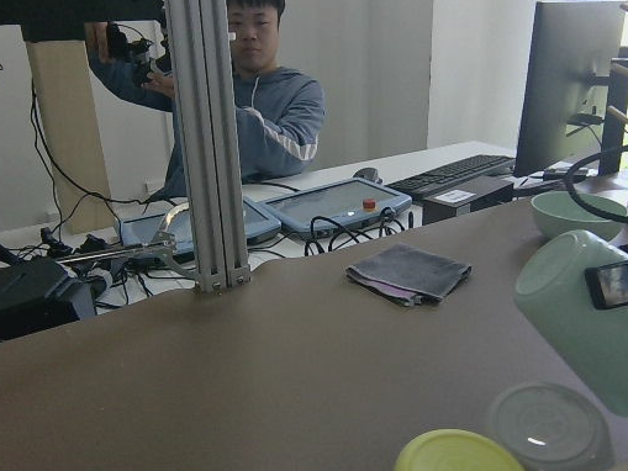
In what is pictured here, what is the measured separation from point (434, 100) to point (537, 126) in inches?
58.06

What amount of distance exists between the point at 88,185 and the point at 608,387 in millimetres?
1119

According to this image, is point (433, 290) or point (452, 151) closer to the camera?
point (433, 290)

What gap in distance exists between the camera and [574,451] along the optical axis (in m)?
0.26

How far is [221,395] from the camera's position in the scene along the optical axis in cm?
54.9

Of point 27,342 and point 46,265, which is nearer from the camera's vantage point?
point 27,342

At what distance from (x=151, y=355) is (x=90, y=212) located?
27.49 inches

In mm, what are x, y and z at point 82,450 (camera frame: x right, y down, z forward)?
(-195, 181, 486)

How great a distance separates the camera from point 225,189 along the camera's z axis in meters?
0.70

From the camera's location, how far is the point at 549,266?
1.010ft

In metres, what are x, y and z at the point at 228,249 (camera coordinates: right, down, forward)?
(-0.108, 0.018, 0.728)

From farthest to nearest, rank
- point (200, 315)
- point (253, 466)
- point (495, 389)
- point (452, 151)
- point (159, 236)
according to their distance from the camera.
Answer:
point (452, 151) → point (159, 236) → point (200, 315) → point (495, 389) → point (253, 466)

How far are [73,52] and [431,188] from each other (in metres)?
0.80

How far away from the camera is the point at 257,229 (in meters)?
1.14

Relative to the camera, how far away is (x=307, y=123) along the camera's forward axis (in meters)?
1.57

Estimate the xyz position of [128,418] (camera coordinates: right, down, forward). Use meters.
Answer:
(-0.167, 0.165, 0.521)

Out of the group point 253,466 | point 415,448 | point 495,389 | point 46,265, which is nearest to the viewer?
point 415,448

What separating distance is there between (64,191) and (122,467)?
33.56 inches

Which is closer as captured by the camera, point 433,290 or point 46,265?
point 433,290

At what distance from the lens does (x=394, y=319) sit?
665mm

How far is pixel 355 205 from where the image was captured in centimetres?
125.5

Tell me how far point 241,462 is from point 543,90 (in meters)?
0.88

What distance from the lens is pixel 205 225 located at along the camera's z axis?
0.70 m
